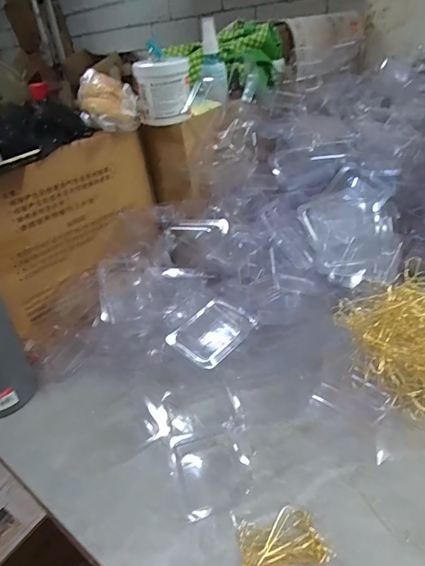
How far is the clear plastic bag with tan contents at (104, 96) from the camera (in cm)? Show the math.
Edge pixels: (76, 98), (137, 98)
Physical size ≈ 8.4 cm
Size in the image = 137 - 76 = 61 px
Focal length ≈ 400 px
Distance = focal length × physical size / size in the image = 400 × 8.4 / 61 = 55.1 cm
